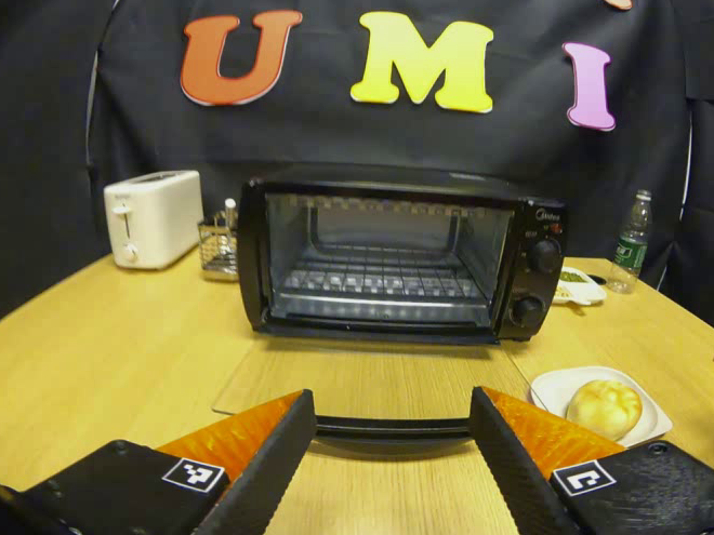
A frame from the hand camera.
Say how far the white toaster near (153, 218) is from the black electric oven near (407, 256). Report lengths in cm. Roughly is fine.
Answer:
40 cm
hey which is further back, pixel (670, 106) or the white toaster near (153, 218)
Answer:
pixel (670, 106)
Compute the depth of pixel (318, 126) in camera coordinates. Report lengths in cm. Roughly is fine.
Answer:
67 cm
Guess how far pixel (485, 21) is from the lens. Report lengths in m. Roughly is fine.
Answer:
0.58 m
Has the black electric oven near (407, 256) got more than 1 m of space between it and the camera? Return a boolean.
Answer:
false
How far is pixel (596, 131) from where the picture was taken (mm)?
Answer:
639 mm
